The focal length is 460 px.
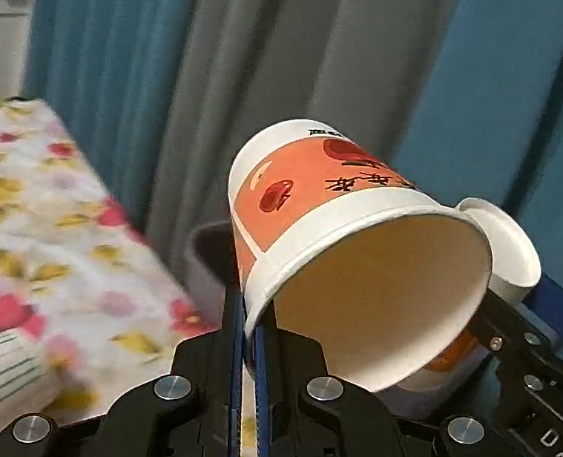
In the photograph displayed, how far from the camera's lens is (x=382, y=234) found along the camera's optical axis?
14.6 centimetres

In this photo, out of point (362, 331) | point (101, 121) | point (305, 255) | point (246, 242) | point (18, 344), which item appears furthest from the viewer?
point (101, 121)

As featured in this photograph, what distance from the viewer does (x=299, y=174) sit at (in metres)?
0.125

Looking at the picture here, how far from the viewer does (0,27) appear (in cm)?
103.7

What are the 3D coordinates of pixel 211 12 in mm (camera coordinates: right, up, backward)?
(-83, 259, -497)

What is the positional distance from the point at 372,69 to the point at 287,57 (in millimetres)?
104

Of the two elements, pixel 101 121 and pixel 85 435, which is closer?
pixel 85 435

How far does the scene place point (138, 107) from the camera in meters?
0.618

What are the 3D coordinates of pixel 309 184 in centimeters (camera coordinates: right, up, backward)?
(0.8, 1.2, -12.0)

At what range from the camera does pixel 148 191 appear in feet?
2.213

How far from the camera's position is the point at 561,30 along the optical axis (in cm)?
30.5

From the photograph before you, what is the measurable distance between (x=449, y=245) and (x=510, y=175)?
29.5 centimetres

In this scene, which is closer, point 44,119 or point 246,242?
point 246,242

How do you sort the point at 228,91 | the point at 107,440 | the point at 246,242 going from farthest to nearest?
the point at 228,91 → the point at 246,242 → the point at 107,440

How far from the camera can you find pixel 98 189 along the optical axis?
1.461ft

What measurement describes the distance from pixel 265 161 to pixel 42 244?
293 millimetres

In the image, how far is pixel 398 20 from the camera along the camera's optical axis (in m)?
0.407

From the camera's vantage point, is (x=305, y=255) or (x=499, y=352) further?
(x=499, y=352)

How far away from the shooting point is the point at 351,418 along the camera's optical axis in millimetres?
74

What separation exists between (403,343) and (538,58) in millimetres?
314

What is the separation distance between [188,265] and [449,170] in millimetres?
259

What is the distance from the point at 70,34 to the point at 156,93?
49.1cm

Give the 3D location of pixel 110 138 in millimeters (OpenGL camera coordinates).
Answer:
(-309, 161, -768)
